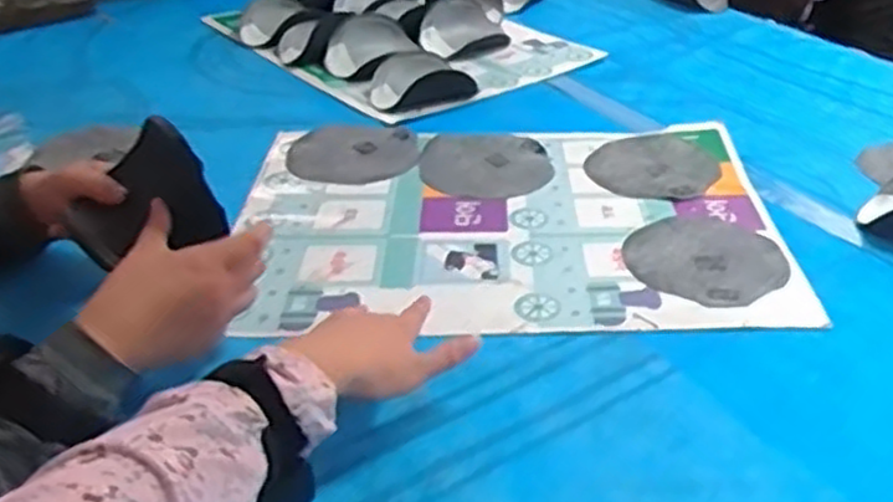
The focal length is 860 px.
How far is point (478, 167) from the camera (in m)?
0.94
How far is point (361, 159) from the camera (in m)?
0.98
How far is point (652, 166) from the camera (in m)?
0.96
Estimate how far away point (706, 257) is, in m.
0.80
